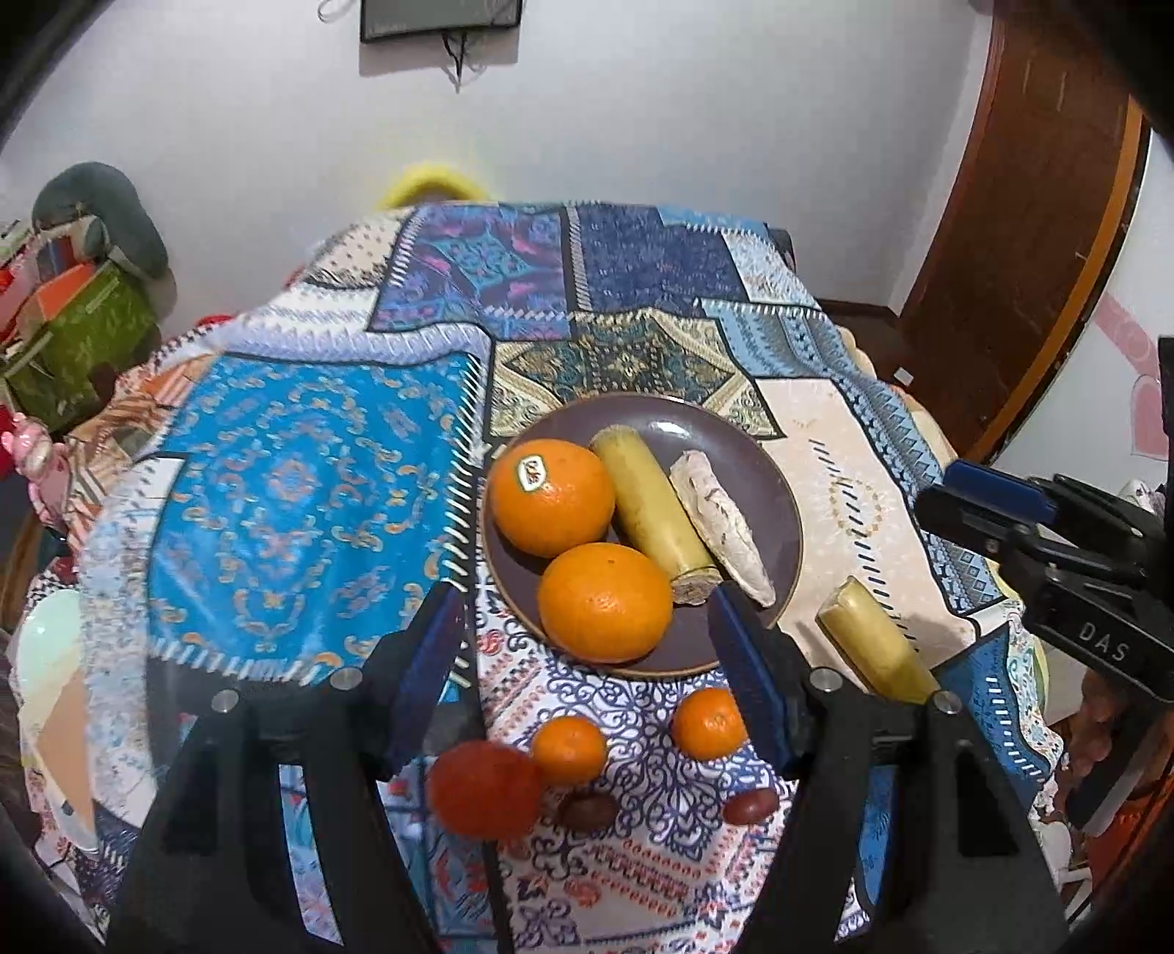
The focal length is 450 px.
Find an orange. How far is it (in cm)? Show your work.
Pixel: (605, 601)
Opposite edges: (538, 603), (672, 603)
Size in the image = 672 - 538 = 134 px
Actual size ≈ 6.1 cm
Distance from the camera = focal length × actual size / size in the image = 450 × 6.1 / 134 = 20.5 cm
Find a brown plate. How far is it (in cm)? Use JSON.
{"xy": [670, 425], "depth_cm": 31.1}
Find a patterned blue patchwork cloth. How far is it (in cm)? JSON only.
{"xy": [299, 498], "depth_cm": 23.8}
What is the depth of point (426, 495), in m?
0.258
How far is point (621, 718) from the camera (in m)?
0.197
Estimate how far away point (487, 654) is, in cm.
20.7
